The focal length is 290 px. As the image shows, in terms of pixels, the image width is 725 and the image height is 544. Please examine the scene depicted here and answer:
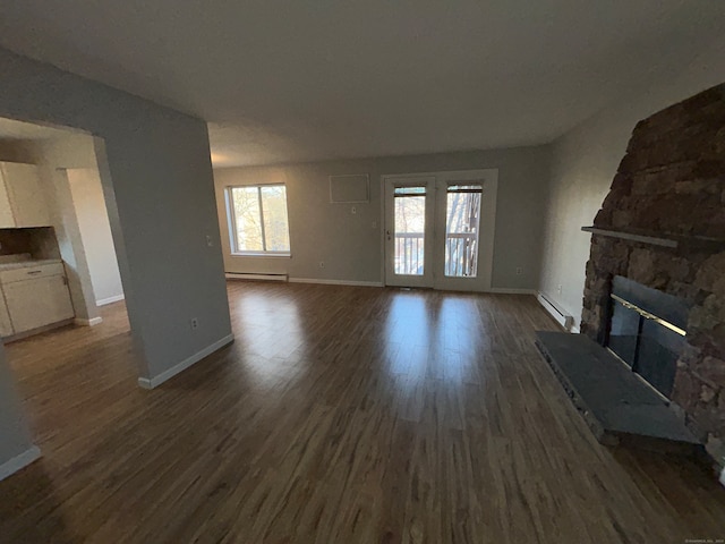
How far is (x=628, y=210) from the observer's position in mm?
2328

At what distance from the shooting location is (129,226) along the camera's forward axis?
2.24m

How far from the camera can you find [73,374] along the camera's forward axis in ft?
8.83

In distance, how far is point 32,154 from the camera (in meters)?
3.51

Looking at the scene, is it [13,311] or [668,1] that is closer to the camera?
[668,1]

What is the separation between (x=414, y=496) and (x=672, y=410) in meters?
1.78

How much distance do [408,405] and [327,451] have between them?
2.32ft

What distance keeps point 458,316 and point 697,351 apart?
2.36 metres

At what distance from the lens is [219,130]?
3.19 meters

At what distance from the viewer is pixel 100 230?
4695 mm

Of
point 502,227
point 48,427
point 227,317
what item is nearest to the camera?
point 48,427

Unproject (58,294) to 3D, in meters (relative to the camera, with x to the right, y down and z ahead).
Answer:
(-4.00, 0.29, 3.77)

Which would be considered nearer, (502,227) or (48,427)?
(48,427)

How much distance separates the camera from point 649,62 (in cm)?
188

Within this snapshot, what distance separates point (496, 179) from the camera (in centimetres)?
466

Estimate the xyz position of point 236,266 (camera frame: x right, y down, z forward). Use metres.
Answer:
(-2.86, -0.12, 6.50)

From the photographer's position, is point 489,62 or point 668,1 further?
point 489,62

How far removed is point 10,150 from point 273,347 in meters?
4.09

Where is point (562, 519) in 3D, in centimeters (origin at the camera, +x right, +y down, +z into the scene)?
(94, 117, 135)

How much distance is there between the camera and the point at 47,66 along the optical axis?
1742 mm

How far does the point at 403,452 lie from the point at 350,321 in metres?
2.21

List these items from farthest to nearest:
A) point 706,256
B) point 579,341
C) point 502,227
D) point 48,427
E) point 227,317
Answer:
point 502,227, point 227,317, point 579,341, point 48,427, point 706,256

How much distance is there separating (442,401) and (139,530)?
189 centimetres
